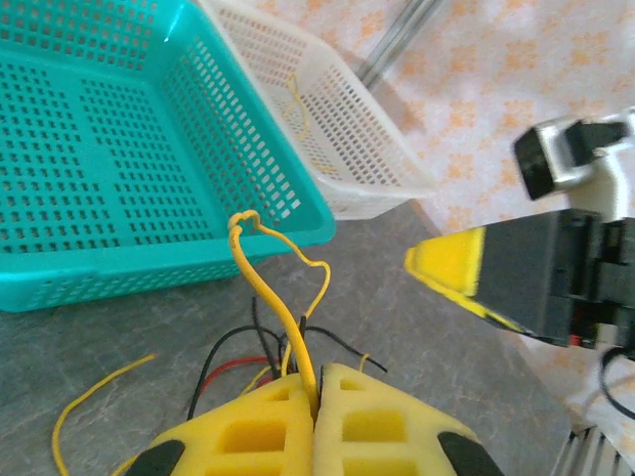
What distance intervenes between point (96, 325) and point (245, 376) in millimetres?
119

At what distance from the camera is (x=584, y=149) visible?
0.709ft

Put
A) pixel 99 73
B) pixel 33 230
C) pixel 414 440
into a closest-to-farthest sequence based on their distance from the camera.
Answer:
pixel 414 440
pixel 33 230
pixel 99 73

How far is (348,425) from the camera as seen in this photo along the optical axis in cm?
6.8

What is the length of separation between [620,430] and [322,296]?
21.07 inches

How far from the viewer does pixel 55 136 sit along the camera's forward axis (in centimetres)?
36.2

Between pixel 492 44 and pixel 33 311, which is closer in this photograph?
pixel 33 311

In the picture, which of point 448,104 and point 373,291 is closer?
point 373,291

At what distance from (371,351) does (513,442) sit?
0.220 m

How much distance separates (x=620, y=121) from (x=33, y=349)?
36.8cm

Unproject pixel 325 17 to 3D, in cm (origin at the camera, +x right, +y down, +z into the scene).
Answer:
(1.3, -36.2, 66.1)

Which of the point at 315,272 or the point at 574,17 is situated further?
the point at 574,17

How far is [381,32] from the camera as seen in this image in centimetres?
75.6

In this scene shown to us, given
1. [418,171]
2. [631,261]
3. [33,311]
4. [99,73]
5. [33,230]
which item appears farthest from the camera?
[418,171]

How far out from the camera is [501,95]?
671mm

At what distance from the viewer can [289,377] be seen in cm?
8.5

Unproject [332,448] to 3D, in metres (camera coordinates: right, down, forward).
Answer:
(0.002, 0.031, 0.059)

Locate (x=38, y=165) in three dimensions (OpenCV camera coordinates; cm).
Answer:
(-23.1, -6.0, 33.0)

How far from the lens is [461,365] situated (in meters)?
0.513

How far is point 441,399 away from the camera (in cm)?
45.1

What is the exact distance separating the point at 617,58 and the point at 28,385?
765 millimetres

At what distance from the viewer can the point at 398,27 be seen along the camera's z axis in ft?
2.454

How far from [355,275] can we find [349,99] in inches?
11.95
